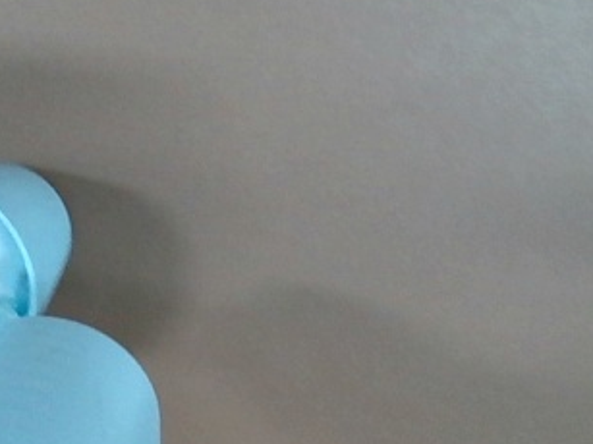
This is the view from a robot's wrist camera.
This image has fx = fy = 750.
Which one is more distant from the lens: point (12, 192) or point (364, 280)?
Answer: Point (364, 280).
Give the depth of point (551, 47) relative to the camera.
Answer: 29.3 centimetres.
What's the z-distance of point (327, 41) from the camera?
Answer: 29.1 centimetres.
